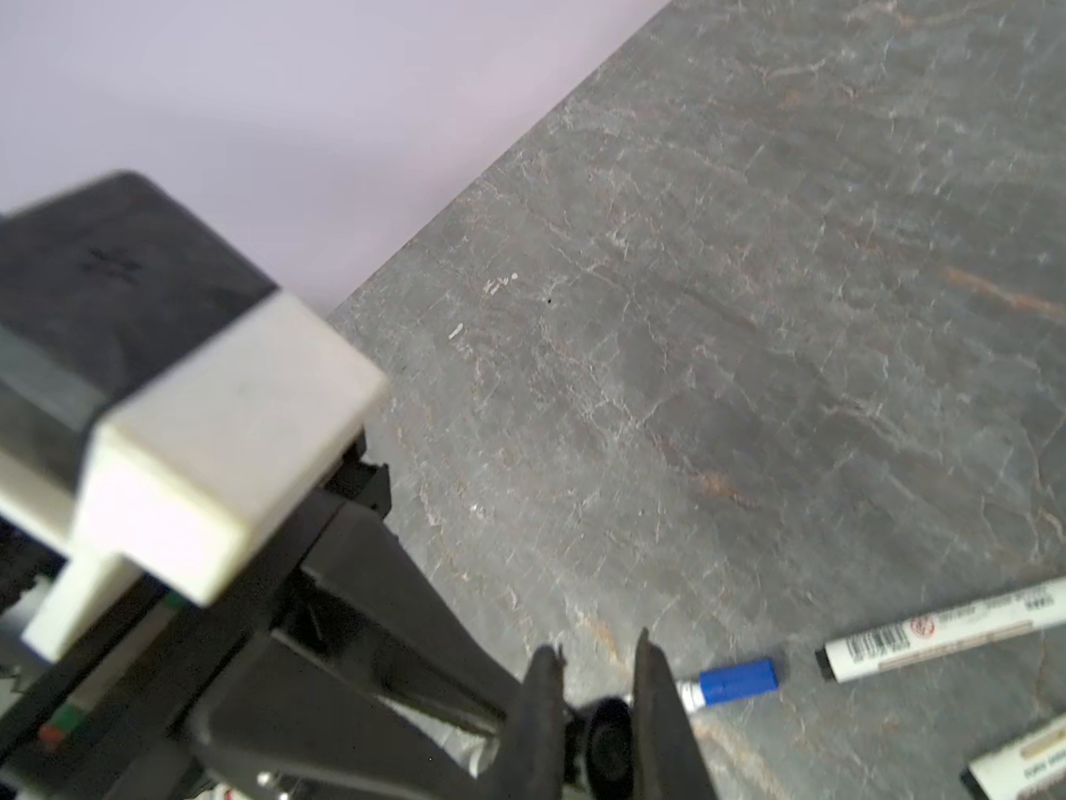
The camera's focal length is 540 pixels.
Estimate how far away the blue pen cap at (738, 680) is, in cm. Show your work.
True size ≈ 3.4 cm
Endpoints: (702, 689), (775, 673)
Apparent size = √((775 − 702)² + (689 − 673)²) = 75 px
Depth = focal length × true size ÷ apparent size = 540 × 3.4 ÷ 75 = 24.5 cm
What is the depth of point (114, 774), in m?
0.096
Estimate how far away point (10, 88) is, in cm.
41.6
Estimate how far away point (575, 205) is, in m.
0.470
